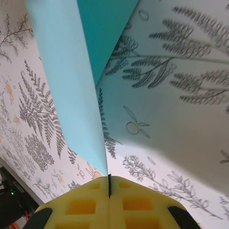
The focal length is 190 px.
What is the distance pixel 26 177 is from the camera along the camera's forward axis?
12.50 inches

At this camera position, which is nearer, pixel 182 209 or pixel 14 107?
pixel 182 209

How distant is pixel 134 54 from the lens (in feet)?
0.296

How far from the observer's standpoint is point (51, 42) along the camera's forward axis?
0.116 m

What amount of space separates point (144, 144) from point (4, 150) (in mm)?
351

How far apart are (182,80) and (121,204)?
5.5 centimetres

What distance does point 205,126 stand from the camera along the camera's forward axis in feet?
0.264

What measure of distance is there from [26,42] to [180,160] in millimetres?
148

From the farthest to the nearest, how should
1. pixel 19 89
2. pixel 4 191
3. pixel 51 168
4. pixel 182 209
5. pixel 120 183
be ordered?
pixel 4 191, pixel 51 168, pixel 19 89, pixel 120 183, pixel 182 209

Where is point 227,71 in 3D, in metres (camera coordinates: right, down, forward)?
(0.041, -0.016, 0.068)

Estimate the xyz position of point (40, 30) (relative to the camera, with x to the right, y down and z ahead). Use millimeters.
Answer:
(-50, -57, 123)

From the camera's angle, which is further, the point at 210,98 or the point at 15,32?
the point at 15,32

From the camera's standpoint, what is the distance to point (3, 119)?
0.935ft

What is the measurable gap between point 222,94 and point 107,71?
59 millimetres

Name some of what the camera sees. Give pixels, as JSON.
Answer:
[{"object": "paper", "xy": [68, 81]}]

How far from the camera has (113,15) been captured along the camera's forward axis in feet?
0.275

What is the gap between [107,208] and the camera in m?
0.063

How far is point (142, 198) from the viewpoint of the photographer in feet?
0.232
